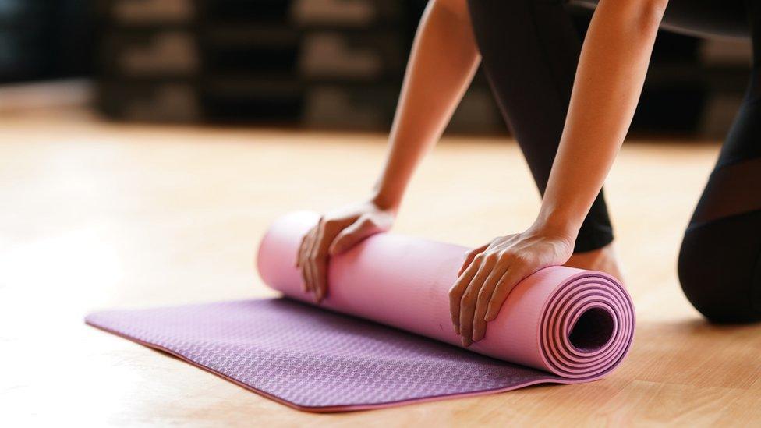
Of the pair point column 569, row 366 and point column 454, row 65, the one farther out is point column 454, row 65.
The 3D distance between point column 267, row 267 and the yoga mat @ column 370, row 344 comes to 0.3 metres.
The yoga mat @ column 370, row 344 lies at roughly 1.9 metres from the camera.
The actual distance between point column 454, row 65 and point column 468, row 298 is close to 0.5 metres.
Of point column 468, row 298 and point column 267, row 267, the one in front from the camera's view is point column 468, row 298.
